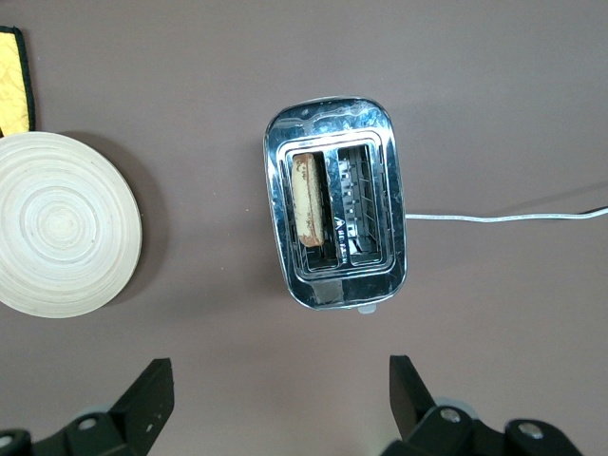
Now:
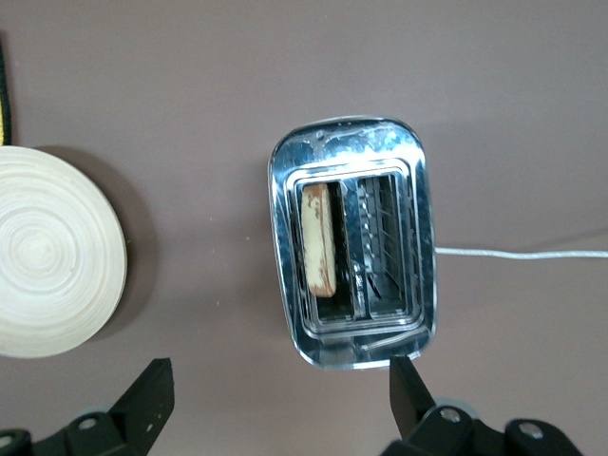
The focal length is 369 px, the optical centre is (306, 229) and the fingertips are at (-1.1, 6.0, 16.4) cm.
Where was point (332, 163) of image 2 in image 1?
[316, 136]
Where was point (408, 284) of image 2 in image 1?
[382, 236]
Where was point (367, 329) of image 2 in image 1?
[349, 274]
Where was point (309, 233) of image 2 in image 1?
[298, 192]
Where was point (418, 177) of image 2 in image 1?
[388, 146]
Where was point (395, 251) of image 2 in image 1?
[373, 212]
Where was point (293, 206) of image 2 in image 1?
[284, 173]
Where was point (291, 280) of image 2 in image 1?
[284, 235]
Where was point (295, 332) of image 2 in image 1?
[290, 279]
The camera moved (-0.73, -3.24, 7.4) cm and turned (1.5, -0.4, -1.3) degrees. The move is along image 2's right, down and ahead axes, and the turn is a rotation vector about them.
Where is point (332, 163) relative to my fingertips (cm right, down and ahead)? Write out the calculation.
In image 1: (316, 136)
Lens distortion: small
With the camera's turn undone = (316, 136) rotated by (-1.5, 0.4, 1.3) degrees = (320, 146)
Shift in y = 146 - 163 = -17 px
Pixels from centre = 146 - 229 = -83 px
Depth = (focal length * move down - pixels from centre * move ahead) / shift = (369 * (-3.24) - (-83) * 7.4) / (-17) = (-1195.56 - (-614.2)) / (-17) = -581.36 / (-17) = 34.2 cm
Right of the camera = (x - centre x) * depth / focal length = (332 - 306) * 34.2 / 369 = 2.4 cm
Down from the camera = (y - centre y) * depth / focal length = (163 - 229) * 34.2 / 369 = -6.1 cm
Offset = (right, down, depth) - fingertips = (2.4, -6.1, 34.2) - (-1.1, 6.0, 16.4) = (3.5, -12.1, 17.8) cm
Between the fingers? no
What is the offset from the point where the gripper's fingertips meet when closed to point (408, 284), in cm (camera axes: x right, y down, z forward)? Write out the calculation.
In image 1: (382, 236)
Lens distortion: small
With the camera's turn undone = (382, 236) rotated by (-1.5, 0.4, 1.3) degrees = (384, 247)
Shift in y = 247 - 284 = -37 px
Pixels from centre = 247 - 229 = 18 px
Depth = (focal length * move down - pixels from centre * move ahead) / shift = (369 * (-3.24) - 18 * 7.4) / (-37) = (-1195.56 - 133.2) / (-37) = -1328.76 / (-37) = 35.9 cm
Right of the camera = (x - centre x) * depth / focal length = (408 - 306) * 35.9 / 369 = 9.9 cm
Down from the camera = (y - centre y) * depth / focal length = (284 - 229) * 35.9 / 369 = 5.4 cm
Offset = (right, down, depth) - fingertips = (9.9, 5.4, 35.9) - (-1.1, 6.0, 16.4) = (11.0, -0.6, 19.5) cm
Between the fingers? no
